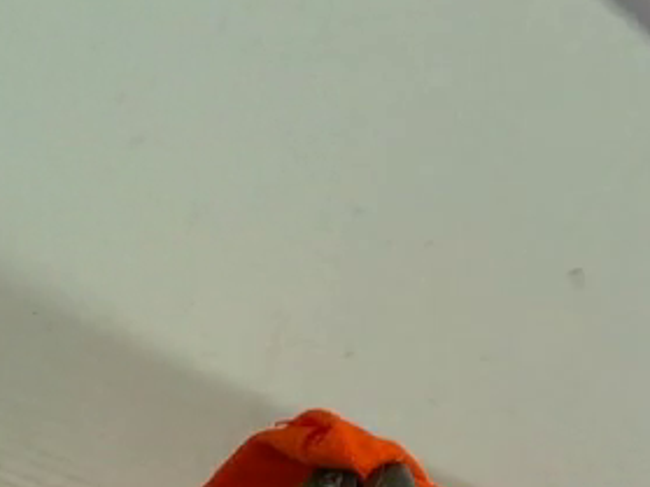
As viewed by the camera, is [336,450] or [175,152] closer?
[336,450]

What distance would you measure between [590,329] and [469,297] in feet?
0.256

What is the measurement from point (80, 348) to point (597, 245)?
10.81 inches

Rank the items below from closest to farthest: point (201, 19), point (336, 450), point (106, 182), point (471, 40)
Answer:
point (336, 450) < point (106, 182) < point (201, 19) < point (471, 40)

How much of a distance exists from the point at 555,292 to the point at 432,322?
82mm

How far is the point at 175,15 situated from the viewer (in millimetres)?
379

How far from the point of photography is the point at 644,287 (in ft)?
1.573

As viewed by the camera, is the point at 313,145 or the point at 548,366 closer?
the point at 313,145

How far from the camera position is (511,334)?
1.376 feet

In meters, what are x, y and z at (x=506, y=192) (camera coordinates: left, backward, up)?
(-0.089, -0.446, 0.024)

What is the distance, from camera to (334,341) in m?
0.368

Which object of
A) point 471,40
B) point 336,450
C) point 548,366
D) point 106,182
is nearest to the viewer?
point 336,450

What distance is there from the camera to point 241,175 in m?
0.370

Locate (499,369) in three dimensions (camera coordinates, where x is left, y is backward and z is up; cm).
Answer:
(-8.0, -40.9, -5.7)

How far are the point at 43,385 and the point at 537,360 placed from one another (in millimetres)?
226

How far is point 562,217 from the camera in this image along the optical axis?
461 mm

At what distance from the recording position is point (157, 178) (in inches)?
13.81

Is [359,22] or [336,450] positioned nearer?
[336,450]

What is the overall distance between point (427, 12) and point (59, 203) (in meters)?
0.213

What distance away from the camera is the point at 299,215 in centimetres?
37.9

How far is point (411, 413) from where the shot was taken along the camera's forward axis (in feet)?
1.231

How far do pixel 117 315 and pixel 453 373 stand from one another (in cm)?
14.9

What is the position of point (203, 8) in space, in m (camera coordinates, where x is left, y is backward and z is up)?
(0.047, -0.387, 0.092)
